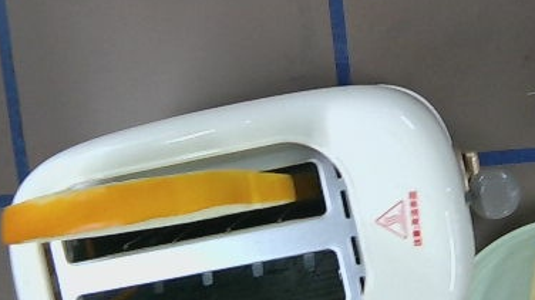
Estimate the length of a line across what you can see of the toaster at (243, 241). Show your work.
Real span ≈ 22.2 cm
Endpoints: (14, 285), (466, 200)
Span in the image = √((466 − 14)² + (285 − 200)²) = 460 px
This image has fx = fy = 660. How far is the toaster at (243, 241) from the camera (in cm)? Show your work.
Depth = focal length × real span / span in the image = 660 × 22.2 / 460 = 31.9 cm
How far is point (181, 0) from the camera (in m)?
0.465
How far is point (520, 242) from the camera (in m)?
0.448
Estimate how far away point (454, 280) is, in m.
0.298
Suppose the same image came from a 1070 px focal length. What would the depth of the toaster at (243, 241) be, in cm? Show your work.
Depth = focal length × real span / span in the image = 1070 × 22.2 / 460 = 51.6 cm
